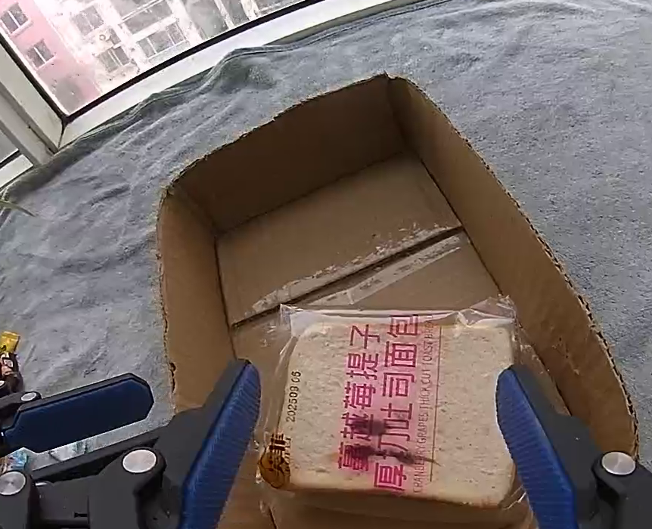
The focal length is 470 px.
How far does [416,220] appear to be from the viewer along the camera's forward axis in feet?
0.914

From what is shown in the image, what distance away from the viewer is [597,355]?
0.154 m

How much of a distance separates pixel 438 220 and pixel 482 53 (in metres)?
0.185

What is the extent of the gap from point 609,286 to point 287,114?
21.6 cm

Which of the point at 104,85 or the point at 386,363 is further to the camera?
the point at 104,85

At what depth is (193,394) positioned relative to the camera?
21.5cm

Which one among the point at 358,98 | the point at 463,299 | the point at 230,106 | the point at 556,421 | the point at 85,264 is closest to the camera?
the point at 556,421

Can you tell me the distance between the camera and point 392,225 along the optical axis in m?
0.284

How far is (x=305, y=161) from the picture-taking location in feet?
1.000

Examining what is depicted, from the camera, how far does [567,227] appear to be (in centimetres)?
24.5

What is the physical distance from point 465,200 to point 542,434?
0.182 meters

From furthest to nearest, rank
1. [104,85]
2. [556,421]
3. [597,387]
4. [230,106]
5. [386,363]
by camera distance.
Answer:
[104,85]
[230,106]
[386,363]
[597,387]
[556,421]

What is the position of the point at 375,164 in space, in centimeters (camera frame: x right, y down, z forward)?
(3.3, -6.9, 31.4)

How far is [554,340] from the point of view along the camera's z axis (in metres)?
0.190

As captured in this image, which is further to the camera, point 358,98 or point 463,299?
point 358,98

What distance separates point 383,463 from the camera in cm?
17.7

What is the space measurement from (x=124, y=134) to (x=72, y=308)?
0.222m

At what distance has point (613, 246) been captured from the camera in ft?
0.748

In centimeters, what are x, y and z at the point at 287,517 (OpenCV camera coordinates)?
(-2.2, 12.7, 21.1)

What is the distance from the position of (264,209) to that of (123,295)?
0.134 meters

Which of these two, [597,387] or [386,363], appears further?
[386,363]

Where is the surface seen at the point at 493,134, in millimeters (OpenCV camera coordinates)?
(115, -91, 301)

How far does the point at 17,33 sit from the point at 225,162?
1.270ft
